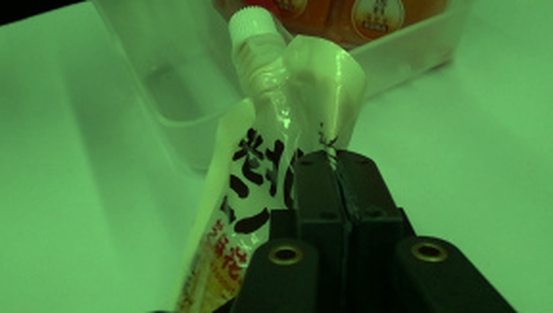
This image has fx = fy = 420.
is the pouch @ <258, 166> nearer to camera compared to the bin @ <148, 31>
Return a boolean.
true
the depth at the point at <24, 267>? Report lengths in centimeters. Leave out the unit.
22.9
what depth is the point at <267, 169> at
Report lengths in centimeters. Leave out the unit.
13.4
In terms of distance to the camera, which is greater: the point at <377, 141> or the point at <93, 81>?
point at <93, 81>
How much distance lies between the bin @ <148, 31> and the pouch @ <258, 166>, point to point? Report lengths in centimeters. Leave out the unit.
21.7
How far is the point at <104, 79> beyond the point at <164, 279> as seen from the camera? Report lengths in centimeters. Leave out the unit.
11.7
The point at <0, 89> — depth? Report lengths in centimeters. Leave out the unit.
33.7
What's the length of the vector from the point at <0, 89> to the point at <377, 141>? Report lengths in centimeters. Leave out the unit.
29.4
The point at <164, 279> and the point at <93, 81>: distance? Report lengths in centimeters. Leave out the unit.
18.8
